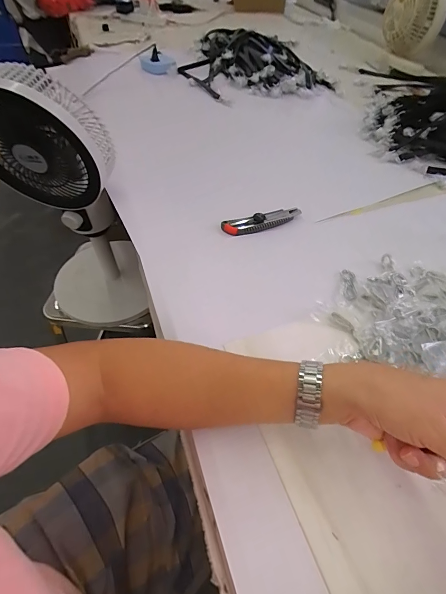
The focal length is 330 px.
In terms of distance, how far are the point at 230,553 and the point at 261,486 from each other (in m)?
0.06

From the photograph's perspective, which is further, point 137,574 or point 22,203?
point 22,203

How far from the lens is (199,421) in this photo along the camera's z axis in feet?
1.08

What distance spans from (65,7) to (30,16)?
0.914 ft

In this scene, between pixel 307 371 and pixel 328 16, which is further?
pixel 328 16

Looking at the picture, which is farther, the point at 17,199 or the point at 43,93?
the point at 17,199

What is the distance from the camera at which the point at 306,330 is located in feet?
1.47

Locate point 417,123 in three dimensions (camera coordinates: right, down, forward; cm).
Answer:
(47.7, -42.6, 77.1)

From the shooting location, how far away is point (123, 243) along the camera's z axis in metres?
0.99

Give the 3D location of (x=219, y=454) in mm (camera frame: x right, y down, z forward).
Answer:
(-2, 161, 350)

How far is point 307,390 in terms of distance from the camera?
29.6 cm

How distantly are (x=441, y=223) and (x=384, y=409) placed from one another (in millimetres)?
452

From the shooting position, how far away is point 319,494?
0.32 meters

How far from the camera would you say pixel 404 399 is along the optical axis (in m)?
0.27

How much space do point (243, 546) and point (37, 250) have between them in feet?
5.82

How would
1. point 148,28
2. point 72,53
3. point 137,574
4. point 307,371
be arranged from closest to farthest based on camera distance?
point 307,371 < point 137,574 < point 72,53 < point 148,28

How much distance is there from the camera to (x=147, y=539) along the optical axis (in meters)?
0.45

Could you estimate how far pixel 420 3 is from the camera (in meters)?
0.98

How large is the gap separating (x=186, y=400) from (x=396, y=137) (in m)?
0.82

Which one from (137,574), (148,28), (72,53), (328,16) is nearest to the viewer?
(137,574)

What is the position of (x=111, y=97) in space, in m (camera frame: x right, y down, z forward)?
(-0.358, -0.644, 1.069)

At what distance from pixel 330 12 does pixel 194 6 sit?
699 millimetres

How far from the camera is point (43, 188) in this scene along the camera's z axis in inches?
24.27
